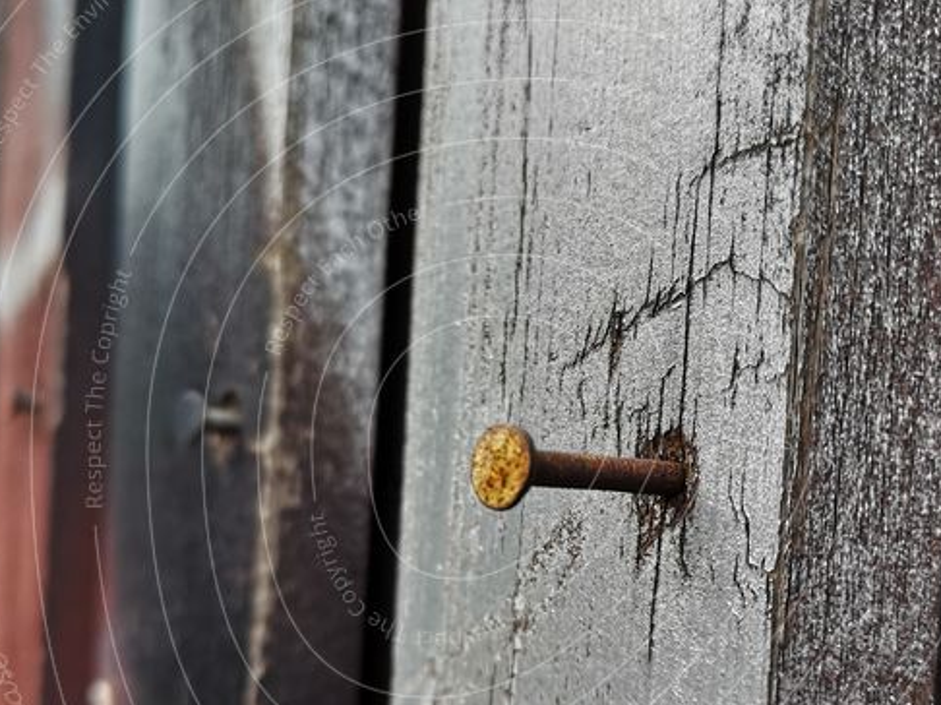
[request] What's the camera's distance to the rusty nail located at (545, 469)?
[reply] About 231 mm
